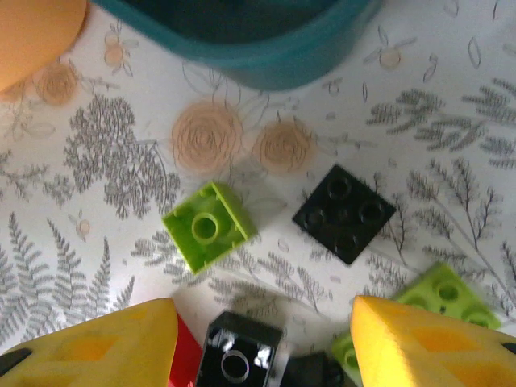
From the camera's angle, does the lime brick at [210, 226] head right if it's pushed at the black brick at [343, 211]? yes
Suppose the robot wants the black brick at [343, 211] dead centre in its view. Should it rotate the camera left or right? right
